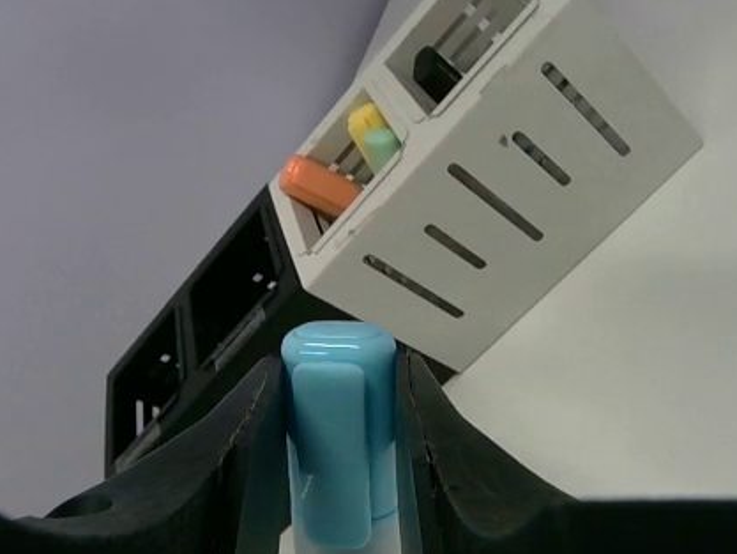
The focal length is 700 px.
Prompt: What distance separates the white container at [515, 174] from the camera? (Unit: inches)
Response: 13.7 in.

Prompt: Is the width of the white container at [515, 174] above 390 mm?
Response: No.

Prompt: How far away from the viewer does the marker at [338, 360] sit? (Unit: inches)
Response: 5.2 in.

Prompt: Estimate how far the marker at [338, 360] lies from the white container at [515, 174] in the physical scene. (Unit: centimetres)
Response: 23.8 cm.

